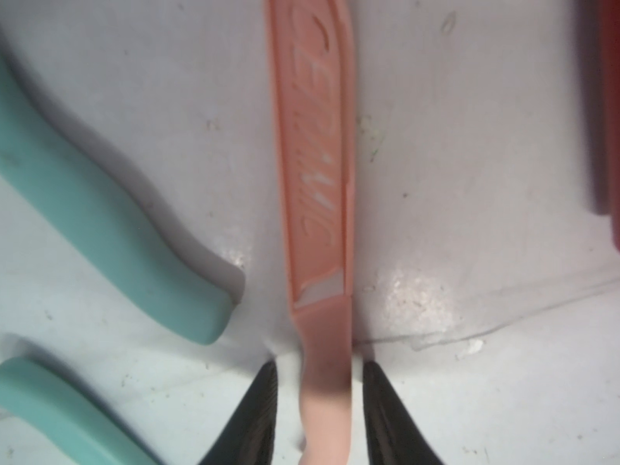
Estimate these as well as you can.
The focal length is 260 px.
**Question:** From where this photo was taken, how far away is pixel (426, 345) in m? Tell me briefly.
**Answer:** Estimated at 0.088 m.

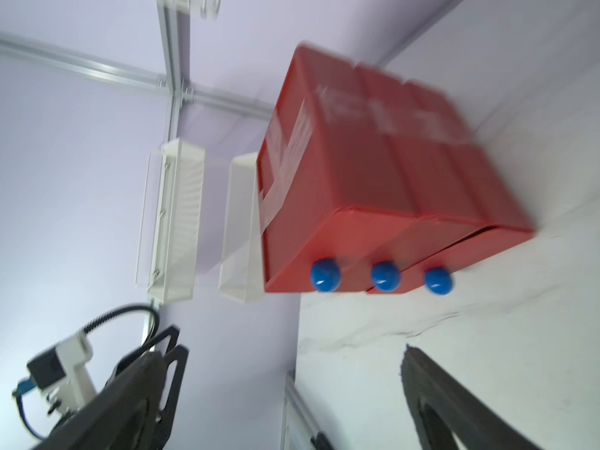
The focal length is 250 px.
**Question:** From where this photo was taken, how far away is pixel (367, 257) in m? Tell me briefly.
**Answer:** Estimated at 0.261 m.

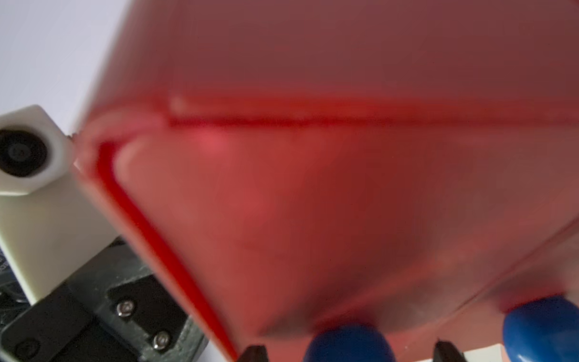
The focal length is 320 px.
**Question:** From where this photo was taken, how far away is pixel (0, 90) in m? Tell me briefly.
**Answer:** Estimated at 0.602 m.

